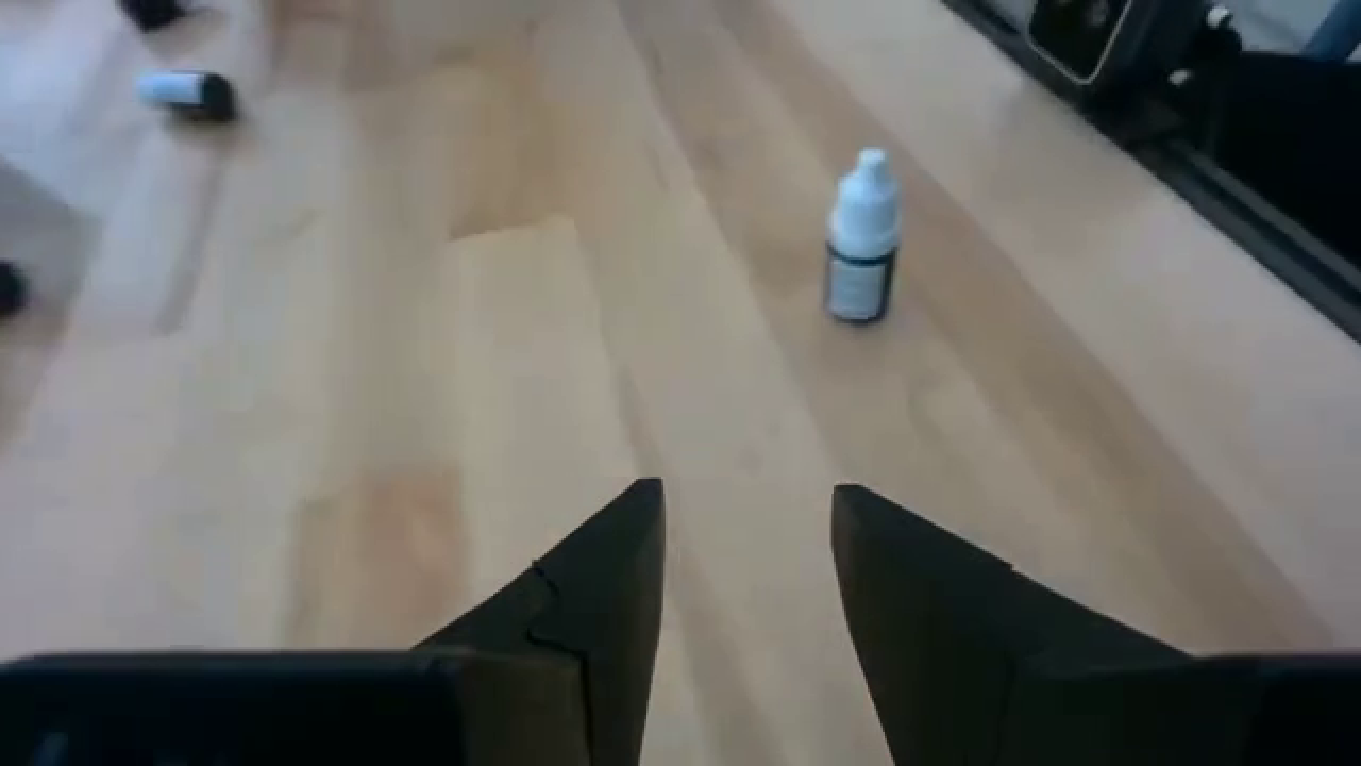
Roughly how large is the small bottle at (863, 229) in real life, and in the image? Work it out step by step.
Real span: about 4.8 cm
Edges: (858, 322), (868, 150)
Apparent span = sqrt((868 - 858)^2 + (322 - 150)^2) = 172 px
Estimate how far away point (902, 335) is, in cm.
19.5
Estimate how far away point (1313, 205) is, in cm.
20.6
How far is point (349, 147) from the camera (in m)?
0.28
